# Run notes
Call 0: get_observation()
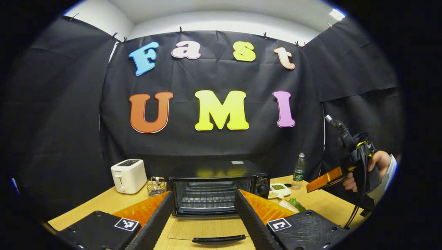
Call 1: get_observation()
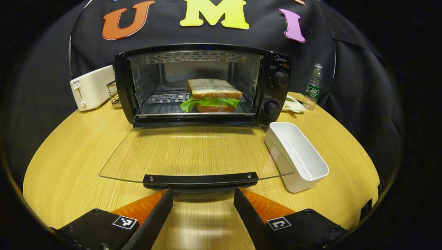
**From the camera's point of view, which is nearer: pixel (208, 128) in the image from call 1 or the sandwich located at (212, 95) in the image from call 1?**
the sandwich located at (212, 95) in the image from call 1

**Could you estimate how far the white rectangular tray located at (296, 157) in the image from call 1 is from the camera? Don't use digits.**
twenty-four centimetres

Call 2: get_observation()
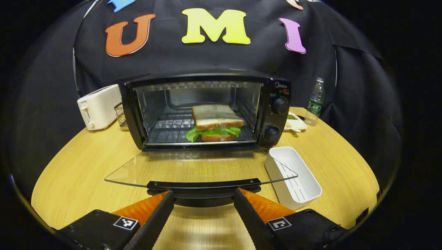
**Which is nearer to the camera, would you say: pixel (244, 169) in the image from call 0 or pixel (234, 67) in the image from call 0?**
pixel (244, 169) in the image from call 0

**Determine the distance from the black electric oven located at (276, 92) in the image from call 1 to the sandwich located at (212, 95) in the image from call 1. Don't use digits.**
thirteen centimetres

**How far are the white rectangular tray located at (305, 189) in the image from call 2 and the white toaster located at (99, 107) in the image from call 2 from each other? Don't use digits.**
sixty-seven centimetres

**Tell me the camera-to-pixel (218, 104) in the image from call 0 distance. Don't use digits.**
eighty-seven centimetres

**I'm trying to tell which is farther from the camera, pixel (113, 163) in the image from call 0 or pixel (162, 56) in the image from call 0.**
pixel (162, 56) in the image from call 0

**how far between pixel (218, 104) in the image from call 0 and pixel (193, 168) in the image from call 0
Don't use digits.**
fifty-two centimetres

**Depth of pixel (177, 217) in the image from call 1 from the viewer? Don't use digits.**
thirteen centimetres

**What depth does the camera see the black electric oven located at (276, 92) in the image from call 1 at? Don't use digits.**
twenty-six centimetres

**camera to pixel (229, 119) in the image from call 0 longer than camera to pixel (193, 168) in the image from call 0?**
yes

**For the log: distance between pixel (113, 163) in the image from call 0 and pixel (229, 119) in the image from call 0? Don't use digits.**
ninety centimetres

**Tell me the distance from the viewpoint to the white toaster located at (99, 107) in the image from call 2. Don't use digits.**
thirty-four centimetres

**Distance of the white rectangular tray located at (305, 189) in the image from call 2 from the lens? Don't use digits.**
twenty centimetres

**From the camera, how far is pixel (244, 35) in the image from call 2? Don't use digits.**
fifty-five centimetres

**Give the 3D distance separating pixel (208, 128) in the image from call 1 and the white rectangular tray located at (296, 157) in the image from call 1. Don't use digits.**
twenty-one centimetres

